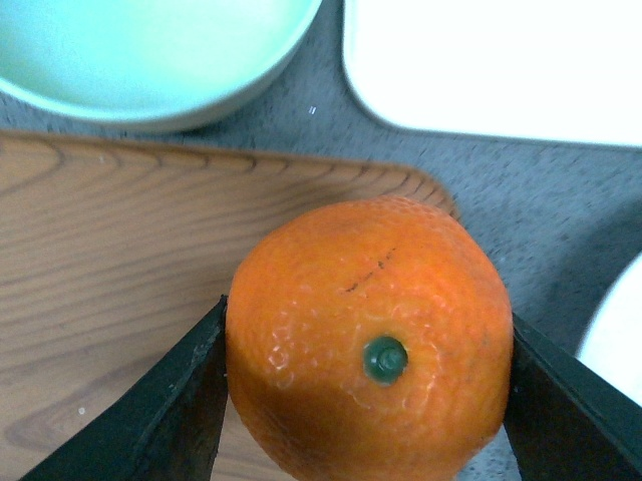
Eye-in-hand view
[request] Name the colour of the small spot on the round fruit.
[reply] dark green
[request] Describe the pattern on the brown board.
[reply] wood grain
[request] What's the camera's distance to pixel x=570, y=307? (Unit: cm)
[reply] 19 centimeters
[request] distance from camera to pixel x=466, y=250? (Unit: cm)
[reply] 9 centimeters
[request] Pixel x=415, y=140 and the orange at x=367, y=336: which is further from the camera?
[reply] pixel x=415, y=140
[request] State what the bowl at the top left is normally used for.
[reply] holding food
